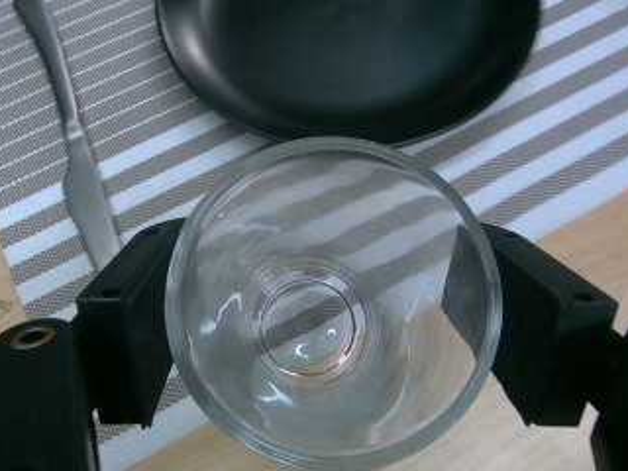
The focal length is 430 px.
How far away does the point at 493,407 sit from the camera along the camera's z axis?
0.200 metres

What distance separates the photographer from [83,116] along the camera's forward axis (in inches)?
9.30

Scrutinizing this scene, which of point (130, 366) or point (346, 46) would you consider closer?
point (130, 366)

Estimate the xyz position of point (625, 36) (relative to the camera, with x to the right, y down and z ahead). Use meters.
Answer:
(0.180, -0.116, 0.259)

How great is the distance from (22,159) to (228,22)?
142 millimetres

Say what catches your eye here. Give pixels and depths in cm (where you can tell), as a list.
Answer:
- clear glass (330,303)
- knife (79,165): 22.4 cm

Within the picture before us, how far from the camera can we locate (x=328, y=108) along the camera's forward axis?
230 millimetres

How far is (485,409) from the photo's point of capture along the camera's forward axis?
20.0 centimetres

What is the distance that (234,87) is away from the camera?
0.228 m

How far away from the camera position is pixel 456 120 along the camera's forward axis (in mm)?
214

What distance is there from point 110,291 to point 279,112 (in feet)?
0.560

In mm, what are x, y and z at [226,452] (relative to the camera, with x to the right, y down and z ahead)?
(-40, 99, 191)

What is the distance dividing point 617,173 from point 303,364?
7.66 inches

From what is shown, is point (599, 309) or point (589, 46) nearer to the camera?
point (599, 309)

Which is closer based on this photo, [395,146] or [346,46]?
[395,146]

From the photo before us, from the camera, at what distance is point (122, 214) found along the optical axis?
221mm

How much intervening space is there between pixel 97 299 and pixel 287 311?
11.5 cm

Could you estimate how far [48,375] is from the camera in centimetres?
5.8
